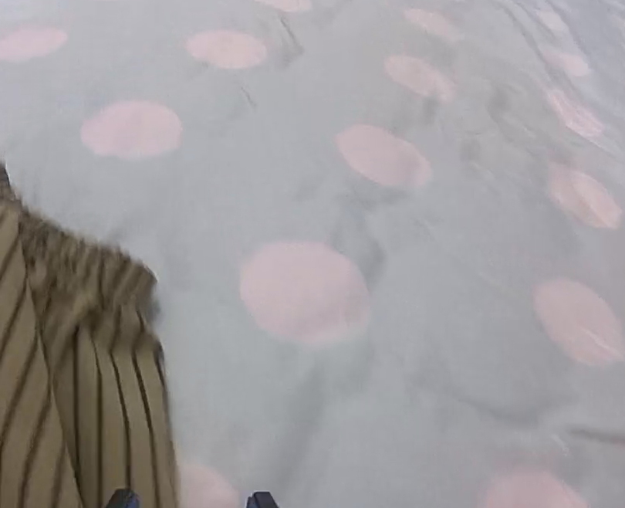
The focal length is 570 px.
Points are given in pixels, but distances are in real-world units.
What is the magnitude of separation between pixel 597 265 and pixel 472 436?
0.19 metres

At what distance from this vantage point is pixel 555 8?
795 mm

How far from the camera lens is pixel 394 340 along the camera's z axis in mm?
300

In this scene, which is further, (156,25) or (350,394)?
(156,25)

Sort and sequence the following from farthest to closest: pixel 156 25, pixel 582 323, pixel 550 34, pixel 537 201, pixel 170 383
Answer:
1. pixel 550 34
2. pixel 156 25
3. pixel 537 201
4. pixel 582 323
5. pixel 170 383

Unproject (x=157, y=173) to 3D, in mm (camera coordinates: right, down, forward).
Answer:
(-95, -53, 356)

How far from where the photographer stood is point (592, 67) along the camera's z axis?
2.132 feet

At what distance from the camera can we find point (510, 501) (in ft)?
0.82

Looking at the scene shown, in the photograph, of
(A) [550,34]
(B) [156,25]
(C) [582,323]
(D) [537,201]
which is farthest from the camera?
(A) [550,34]

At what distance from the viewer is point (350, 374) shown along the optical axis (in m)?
0.28

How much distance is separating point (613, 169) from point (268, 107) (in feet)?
1.03

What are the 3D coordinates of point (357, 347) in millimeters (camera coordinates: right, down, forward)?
(23, 47, 292)

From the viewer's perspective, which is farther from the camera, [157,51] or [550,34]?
[550,34]

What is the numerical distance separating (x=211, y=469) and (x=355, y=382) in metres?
0.08

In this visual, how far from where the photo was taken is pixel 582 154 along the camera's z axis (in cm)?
48.2

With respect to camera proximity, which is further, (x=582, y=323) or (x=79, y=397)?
(x=582, y=323)

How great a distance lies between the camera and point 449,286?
1.097 ft

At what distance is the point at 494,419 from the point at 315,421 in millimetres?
95

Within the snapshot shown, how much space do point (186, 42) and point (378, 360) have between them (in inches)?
13.38

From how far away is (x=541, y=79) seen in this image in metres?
0.57

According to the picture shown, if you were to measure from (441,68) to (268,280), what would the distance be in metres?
0.33

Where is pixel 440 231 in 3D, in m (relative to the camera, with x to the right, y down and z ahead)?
(0.082, -0.016, 0.365)

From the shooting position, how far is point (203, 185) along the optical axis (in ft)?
1.16
